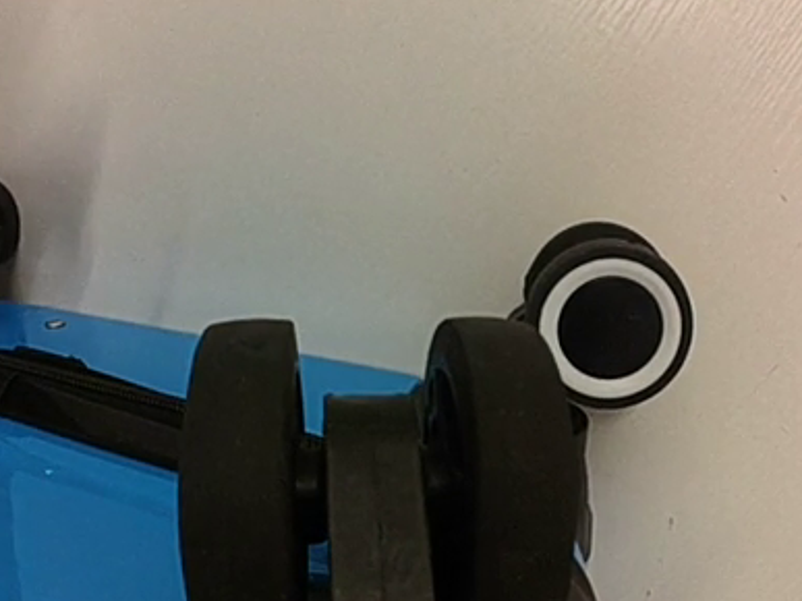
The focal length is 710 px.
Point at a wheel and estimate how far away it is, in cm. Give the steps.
Pixel: (243, 548)
Edges: (181, 499), (295, 495)
Size in the image = √((295 − 181)² + (499 − 495)²) = 114 px
Actual size ≈ 1.4 cm
Depth = focal length × actual size ÷ size in the image = 710 × 1.4 ÷ 114 = 8.7 cm
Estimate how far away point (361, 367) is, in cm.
28.5
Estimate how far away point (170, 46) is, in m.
0.284
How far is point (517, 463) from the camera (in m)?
0.082
